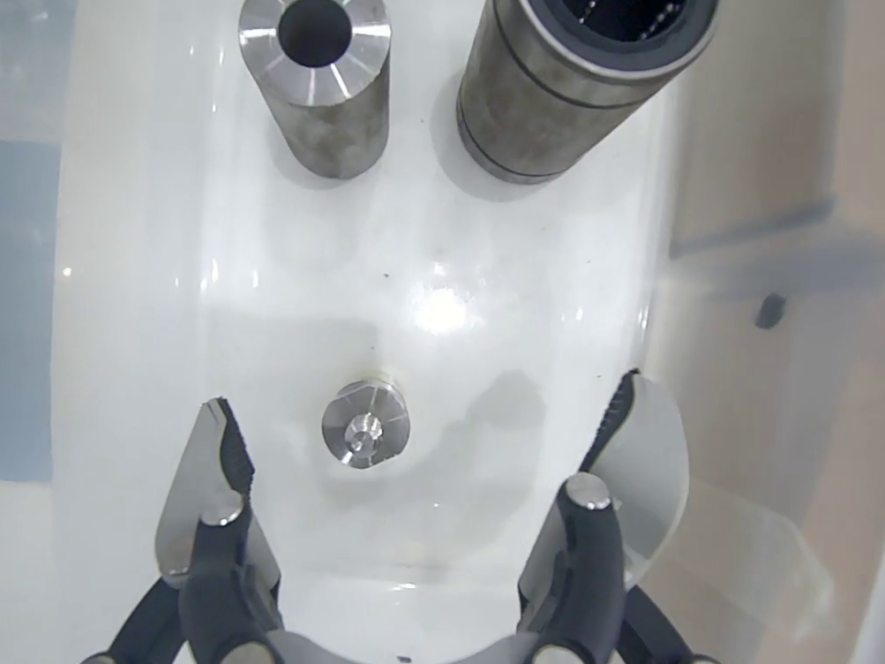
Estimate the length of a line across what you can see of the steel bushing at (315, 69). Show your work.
Physical span ≈ 3.6 cm
Endpoints: (263, 97), (391, 31)
Span in pixels = √((391 - 263)² + (97 - 31)²) = 144 px
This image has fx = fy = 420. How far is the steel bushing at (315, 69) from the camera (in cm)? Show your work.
Distance from the camera = focal length × physical span / span in pixels = 420 × 3.6 / 144 = 10.5 cm
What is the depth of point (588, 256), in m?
0.163
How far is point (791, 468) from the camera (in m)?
0.105
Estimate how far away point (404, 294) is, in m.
0.160
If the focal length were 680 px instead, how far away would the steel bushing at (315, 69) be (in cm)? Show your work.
Distance from the camera = focal length × physical span / span in pixels = 680 × 3.6 / 144 = 17.0 cm
